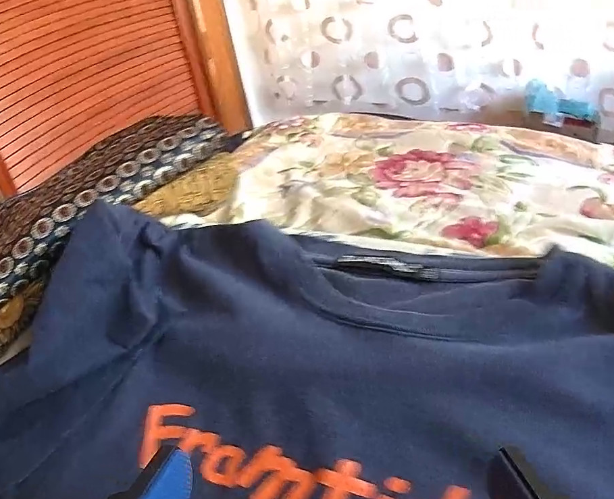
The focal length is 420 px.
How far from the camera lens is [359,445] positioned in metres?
0.165

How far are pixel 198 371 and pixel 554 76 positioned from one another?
1835mm

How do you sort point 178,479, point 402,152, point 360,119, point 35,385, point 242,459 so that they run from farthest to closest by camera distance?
1. point 360,119
2. point 402,152
3. point 35,385
4. point 242,459
5. point 178,479

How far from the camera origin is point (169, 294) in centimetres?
27.3

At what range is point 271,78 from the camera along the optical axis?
2059 millimetres

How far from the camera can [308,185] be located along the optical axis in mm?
993

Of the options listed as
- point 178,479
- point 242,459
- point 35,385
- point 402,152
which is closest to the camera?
point 178,479

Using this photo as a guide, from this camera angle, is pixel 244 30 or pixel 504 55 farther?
pixel 244 30

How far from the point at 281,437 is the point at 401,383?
0.061 meters

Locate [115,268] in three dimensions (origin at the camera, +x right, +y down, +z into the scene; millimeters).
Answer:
(-137, 8, 280)

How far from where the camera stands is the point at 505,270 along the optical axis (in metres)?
0.232

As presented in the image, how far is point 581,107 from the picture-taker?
1.391 meters

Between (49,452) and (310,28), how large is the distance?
79.46 inches

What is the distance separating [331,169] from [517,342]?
0.896 metres

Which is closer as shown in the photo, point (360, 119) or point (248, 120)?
point (360, 119)

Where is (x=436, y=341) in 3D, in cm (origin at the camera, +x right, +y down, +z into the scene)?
(6.5, 4.5, 20.1)

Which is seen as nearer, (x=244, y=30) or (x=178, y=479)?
(x=178, y=479)

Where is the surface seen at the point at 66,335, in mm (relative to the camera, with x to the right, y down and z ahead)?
(-162, 48, 246)

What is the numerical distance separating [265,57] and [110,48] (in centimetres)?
123.8

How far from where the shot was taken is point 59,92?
781 millimetres

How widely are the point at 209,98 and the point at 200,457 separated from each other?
48.16 inches

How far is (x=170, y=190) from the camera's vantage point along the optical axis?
34.8 centimetres

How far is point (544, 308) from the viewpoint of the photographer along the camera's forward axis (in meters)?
0.200
